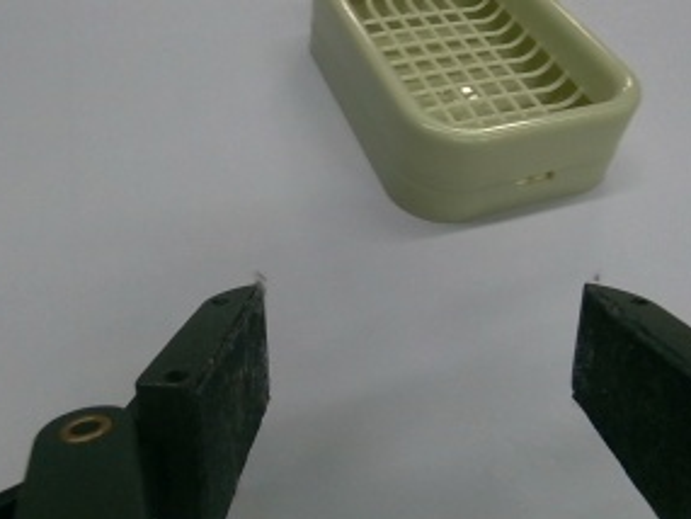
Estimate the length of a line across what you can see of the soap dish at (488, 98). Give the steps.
Real span: about 9.6 cm
Edges: (343, 110), (634, 110)
Span in the image = 634 - 343 = 291 px
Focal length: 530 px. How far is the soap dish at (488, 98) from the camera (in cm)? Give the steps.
Depth = focal length * real span / span in the image = 530 * 9.6 / 291 = 17.5 cm
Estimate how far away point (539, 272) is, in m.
0.163
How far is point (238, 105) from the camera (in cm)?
19.8
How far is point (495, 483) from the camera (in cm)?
12.5
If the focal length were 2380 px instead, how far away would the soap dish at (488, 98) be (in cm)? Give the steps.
Depth = focal length * real span / span in the image = 2380 * 9.6 / 291 = 78.5 cm
